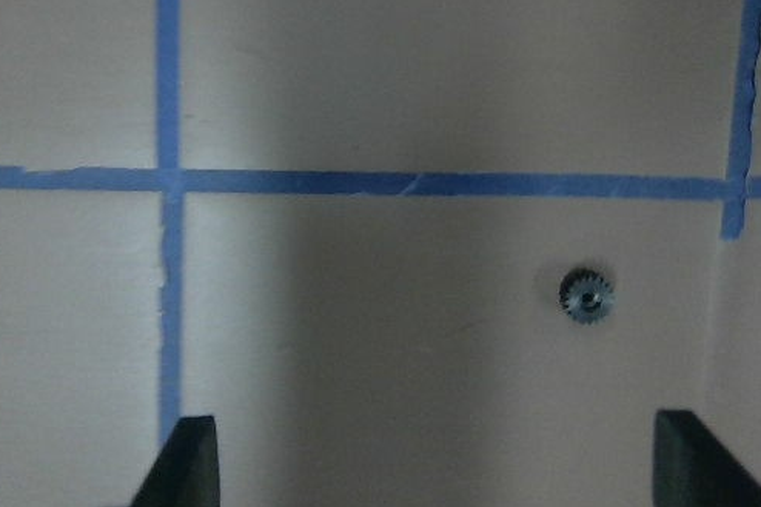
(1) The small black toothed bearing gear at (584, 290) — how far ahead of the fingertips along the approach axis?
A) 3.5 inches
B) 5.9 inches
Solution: B
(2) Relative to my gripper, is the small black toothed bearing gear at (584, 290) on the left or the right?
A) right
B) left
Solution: A
